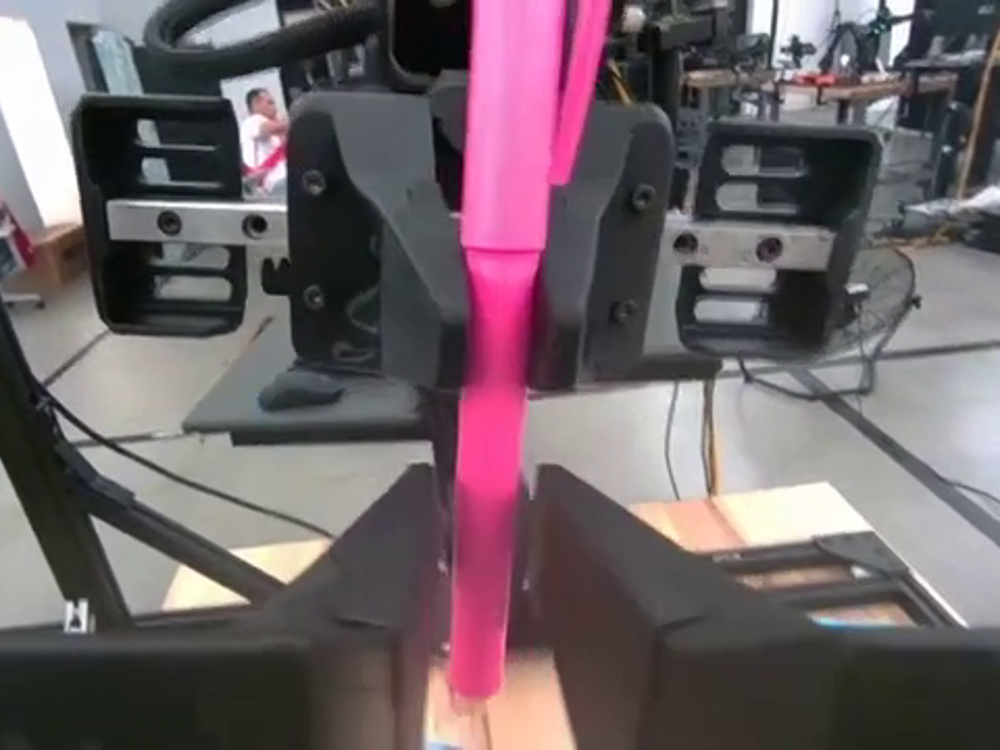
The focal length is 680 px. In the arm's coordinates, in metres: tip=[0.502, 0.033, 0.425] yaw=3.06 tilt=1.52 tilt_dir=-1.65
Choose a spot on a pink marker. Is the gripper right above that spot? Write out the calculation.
Pink marker: pixel (496, 313)
Going straight down, the gripper lands at: (488, 493)
Error right in the picture ≈ 0.003 m
Error up in the picture ≈ -0.003 m
Picture right, in the arm's axes = (cos(yaw), sin(yaw)) = (cos(3.06), sin(3.06)) = (-0.997, 0.082)
Picture up, in the arm's axes = (-sin(yaw), cos(yaw)) = (-0.082, -0.997)
Move = error right × picture right + error up × picture up = 0.003 × (-0.997, 0.082) + (-0.003) × (-0.082, -0.997) = (-0.003, 0.003) m
Goal = tip + move = (0.502, 0.033) + (-0.003, 0.003) = (0.499, 0.036) m
Distance to move = √((-0.003)² + 0.003²) = 0.004 m
Lined up (within 0.02 m)? 0.004 < 0.02, so yes
